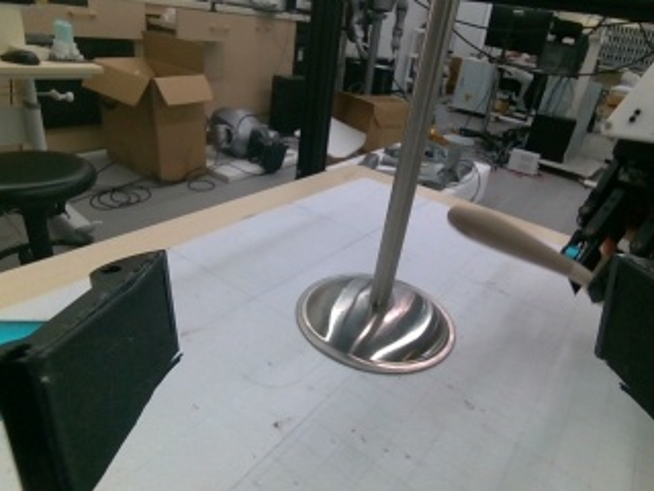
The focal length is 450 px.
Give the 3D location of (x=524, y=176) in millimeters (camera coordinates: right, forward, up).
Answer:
(1474, 3260, 512)

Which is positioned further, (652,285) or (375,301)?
(375,301)

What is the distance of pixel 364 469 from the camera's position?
27.9 centimetres

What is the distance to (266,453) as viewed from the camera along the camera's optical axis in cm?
28.2

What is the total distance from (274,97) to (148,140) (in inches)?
45.23

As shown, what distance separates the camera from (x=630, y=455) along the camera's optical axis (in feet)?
1.016

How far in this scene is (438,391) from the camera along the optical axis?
1.131 feet

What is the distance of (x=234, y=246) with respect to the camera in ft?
1.683

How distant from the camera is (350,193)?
0.708 meters

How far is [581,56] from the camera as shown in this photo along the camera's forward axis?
313.6 centimetres

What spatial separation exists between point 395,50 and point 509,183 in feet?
4.447

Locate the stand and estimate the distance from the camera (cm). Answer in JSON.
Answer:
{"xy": [377, 326], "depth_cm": 39.9}

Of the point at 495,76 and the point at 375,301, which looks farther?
the point at 495,76

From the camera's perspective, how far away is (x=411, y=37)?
3.574 meters

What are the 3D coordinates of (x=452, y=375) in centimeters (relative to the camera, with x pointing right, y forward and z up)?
(10.4, 36.3, -10.7)

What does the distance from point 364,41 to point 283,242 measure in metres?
3.191

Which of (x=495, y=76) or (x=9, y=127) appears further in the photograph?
(x=495, y=76)

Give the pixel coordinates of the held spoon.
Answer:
[509,240]

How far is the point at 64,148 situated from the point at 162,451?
2.524m
